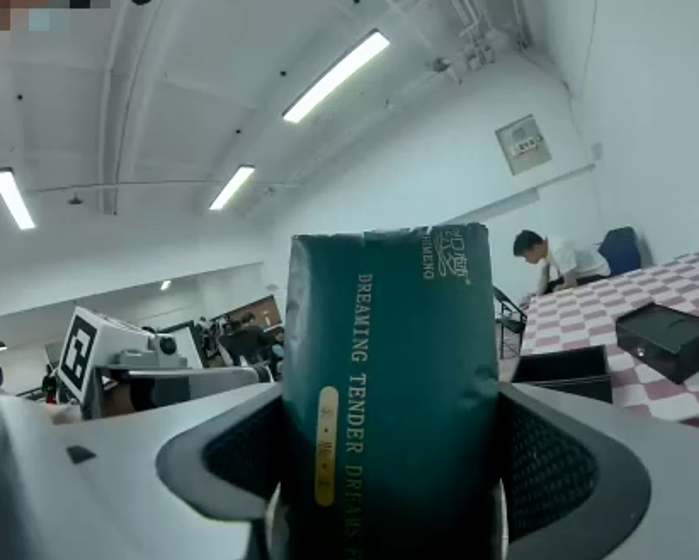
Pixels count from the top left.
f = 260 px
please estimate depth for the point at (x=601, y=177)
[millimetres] 1652 mm
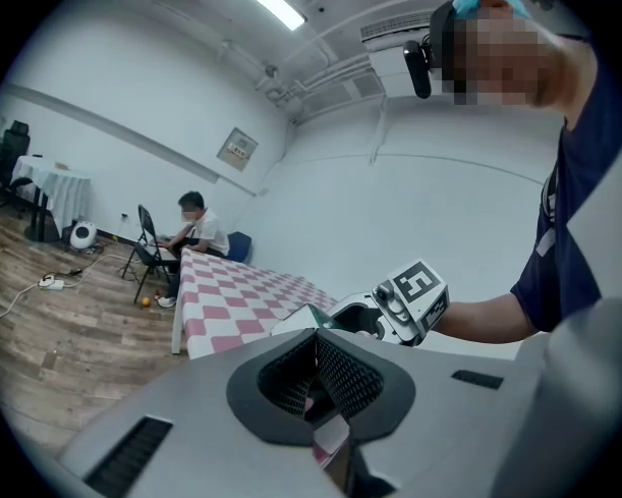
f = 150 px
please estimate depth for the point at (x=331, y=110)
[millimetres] 1854 mm
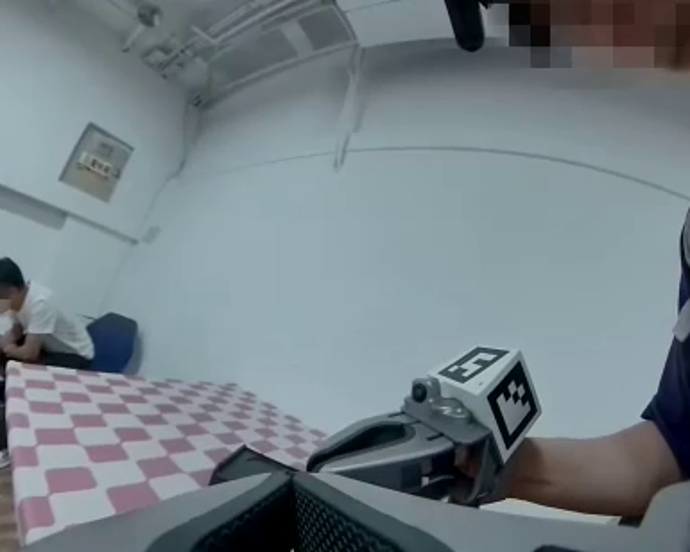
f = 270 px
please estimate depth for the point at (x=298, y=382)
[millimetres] 1101 mm
